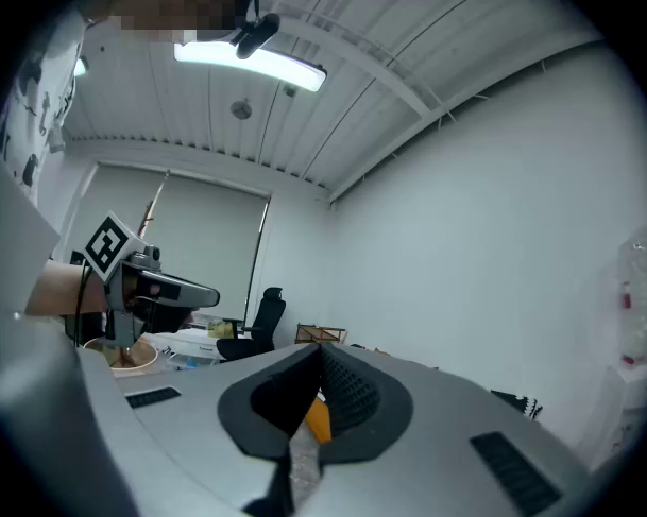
Input: Compute the depth of the spot at pixel (432, 214) in camera coordinates. Tell me briefly.
Output: 1130 mm.
Input: Could you estimate how far the spot at pixel (446, 355) is from the camera? Tell me briefly.
Output: Around 794 mm.
Input: Checking: how far is the spot at pixel (432, 214) from the spot at pixel (446, 355)? Tell me briefly.
Output: Roughly 1024 mm in a straight line.
Input: Compare the spot at pixel (396, 350) with the spot at pixel (319, 297): which one is closer to the camera? Tell me briefly.
Output: The spot at pixel (396, 350), I think.
Input: How far away does the spot at pixel (262, 280) sit from the point where this was shot? Tell me briefly.
Output: Around 2036 mm.
Input: At what distance from the camera does the spot at pixel (427, 361) appear? Tell me briefly.
Output: About 886 mm.
Input: What is the distance between the spot at pixel (262, 280) and the spot at pixel (319, 297), measured point to point? Tell me briefly.
Output: Just about 840 mm.
Input: Depth reading at the spot at pixel (431, 263)? Tell me briefly.
Output: About 1071 mm.
